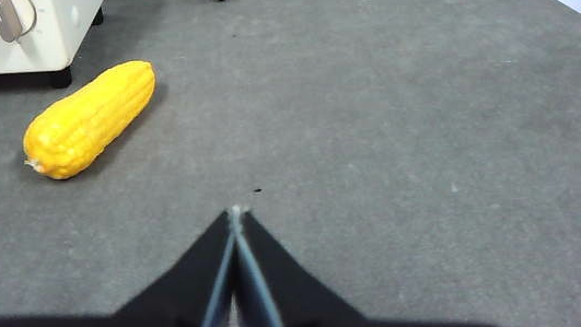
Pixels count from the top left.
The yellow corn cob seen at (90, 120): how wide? Best guess: 4.3 cm.
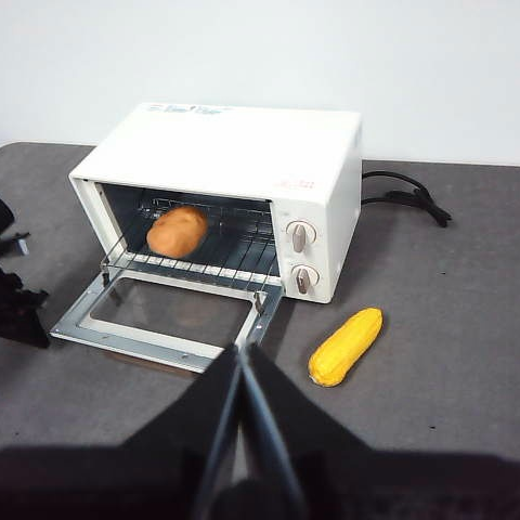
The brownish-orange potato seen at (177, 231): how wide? Best guess: 8.5 cm.
